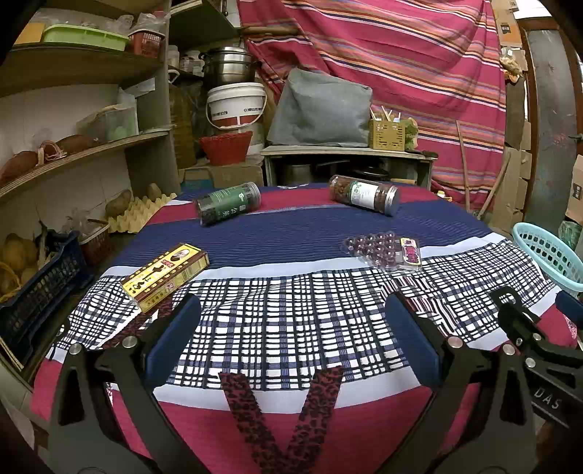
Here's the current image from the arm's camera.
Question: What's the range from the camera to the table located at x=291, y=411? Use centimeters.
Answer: ~12.4 cm

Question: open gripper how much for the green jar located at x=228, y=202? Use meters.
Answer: ~0.060 m

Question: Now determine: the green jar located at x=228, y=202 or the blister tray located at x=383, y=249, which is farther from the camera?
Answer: the green jar

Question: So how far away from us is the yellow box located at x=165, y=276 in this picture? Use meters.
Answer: ~0.245 m

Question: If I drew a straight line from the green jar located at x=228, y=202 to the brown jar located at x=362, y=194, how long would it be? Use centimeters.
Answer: ~26.1 cm

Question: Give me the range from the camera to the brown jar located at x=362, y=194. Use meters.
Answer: ~0.426 m

